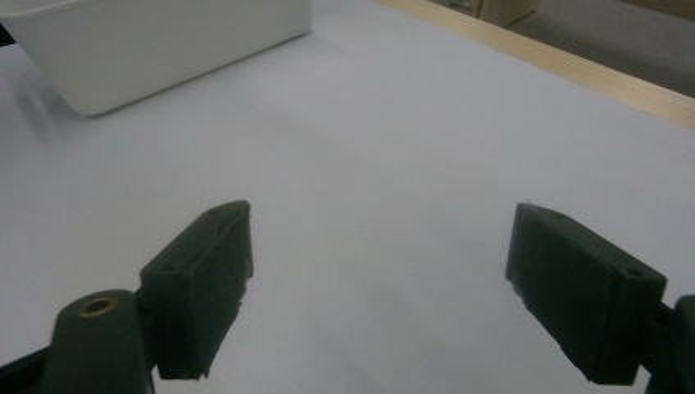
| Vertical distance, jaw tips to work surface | 4.1 in |
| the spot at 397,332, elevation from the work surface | 0.0 in |
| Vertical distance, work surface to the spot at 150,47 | 1.8 in |
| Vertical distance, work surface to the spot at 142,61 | 1.5 in |
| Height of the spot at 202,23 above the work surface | 2.0 in |
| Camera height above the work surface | 7.7 in |
